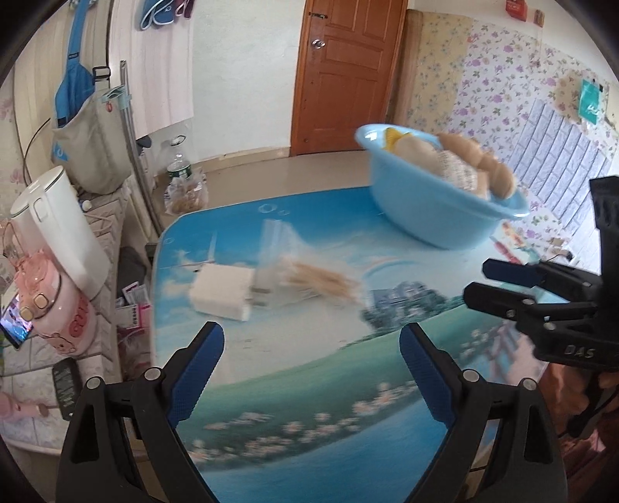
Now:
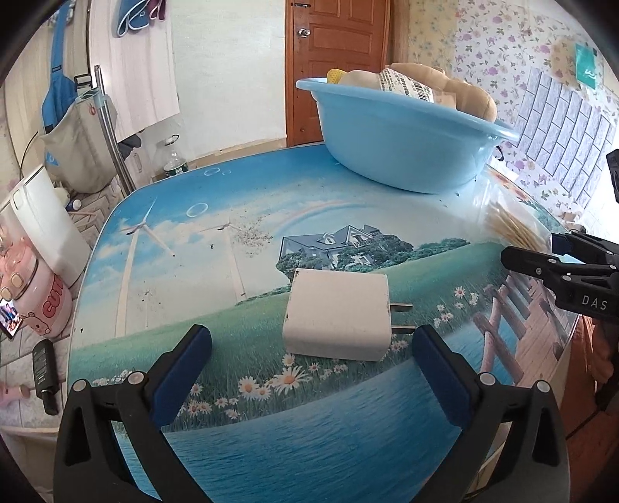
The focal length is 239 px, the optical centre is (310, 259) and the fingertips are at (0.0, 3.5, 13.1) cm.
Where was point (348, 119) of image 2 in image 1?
[408, 191]
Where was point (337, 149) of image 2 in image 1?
[386, 205]
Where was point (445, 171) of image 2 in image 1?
[470, 235]
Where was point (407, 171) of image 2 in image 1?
[441, 233]
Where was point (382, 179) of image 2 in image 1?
[419, 236]
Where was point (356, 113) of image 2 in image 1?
[419, 190]
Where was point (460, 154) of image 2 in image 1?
[485, 227]
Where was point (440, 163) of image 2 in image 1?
[468, 230]
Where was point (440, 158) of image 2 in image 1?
[470, 228]
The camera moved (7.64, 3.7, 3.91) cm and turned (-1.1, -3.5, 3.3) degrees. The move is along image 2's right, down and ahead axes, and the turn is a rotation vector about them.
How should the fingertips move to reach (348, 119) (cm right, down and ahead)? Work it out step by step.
In image 1: (408, 191)
Lens distortion: too large to triangulate
Depth ≈ 17.6 cm
Right of the camera ≈ 3.2 cm
Down from the camera ≈ -11.9 cm
From the fingertips = (right, down, depth) - fingertips = (3.2, -11.9, 17.6) - (0.0, 3.5, 13.1) = (3.2, -15.4, 4.5) cm
Between the fingers? no
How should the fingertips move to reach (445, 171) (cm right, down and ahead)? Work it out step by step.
In image 1: (470, 235)
Lens distortion: too large to triangulate
Depth ≈ 17.8 cm
Right of the camera ≈ 12.1 cm
Down from the camera ≈ -7.9 cm
From the fingertips = (right, down, depth) - fingertips = (12.1, -7.9, 17.8) - (0.0, 3.5, 13.1) = (12.1, -11.4, 4.7) cm
Between the fingers? no
